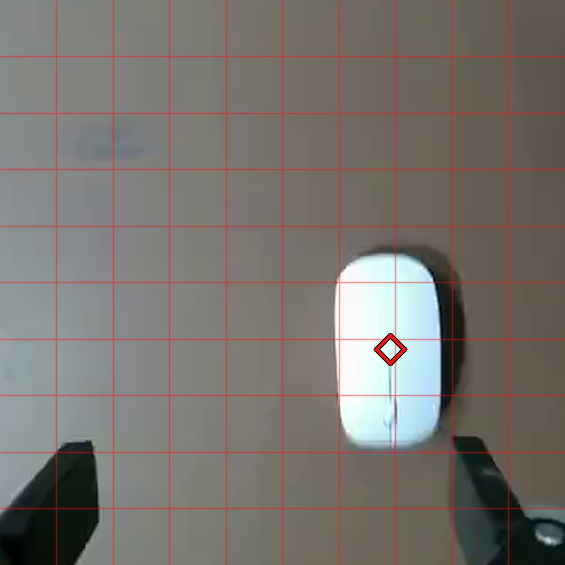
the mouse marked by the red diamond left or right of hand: right
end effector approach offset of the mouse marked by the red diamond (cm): 17.3
